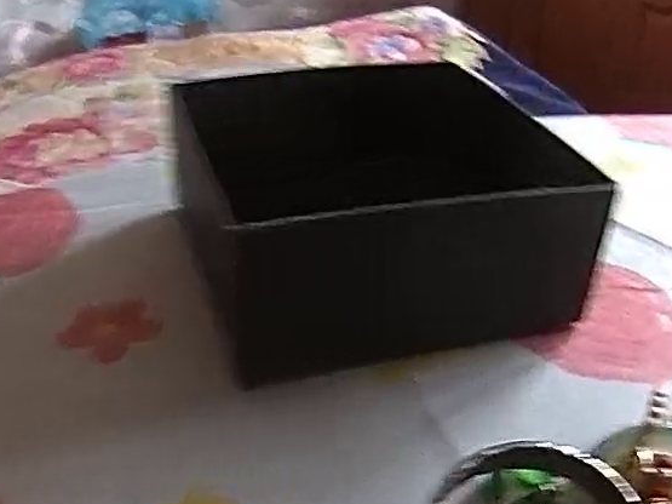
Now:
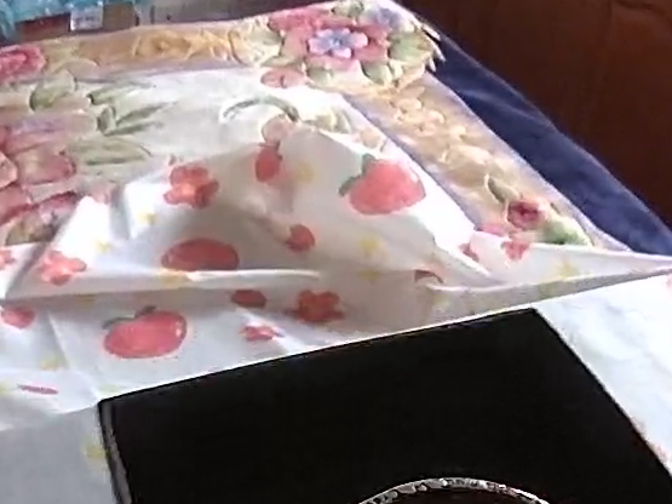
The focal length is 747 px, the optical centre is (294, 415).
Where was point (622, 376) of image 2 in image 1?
hidden
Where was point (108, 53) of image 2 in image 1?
[185, 56]
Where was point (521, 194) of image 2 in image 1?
hidden
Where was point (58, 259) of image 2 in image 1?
hidden
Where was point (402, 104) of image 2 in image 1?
hidden
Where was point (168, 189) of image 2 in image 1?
hidden
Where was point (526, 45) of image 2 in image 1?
[572, 57]
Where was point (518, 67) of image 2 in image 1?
[567, 78]
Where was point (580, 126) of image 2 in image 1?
hidden
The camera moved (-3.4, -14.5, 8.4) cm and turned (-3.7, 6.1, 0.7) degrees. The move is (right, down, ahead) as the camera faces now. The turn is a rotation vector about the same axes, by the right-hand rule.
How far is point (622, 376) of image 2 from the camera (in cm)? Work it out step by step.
Same point in image 1: hidden, so can't triangulate
Estimated depth ≈ 27.7 cm
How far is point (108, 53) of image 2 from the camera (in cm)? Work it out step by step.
Same point in image 1: (185, 56)
Lens distortion: too large to triangulate
Estimated depth ≈ 109.5 cm
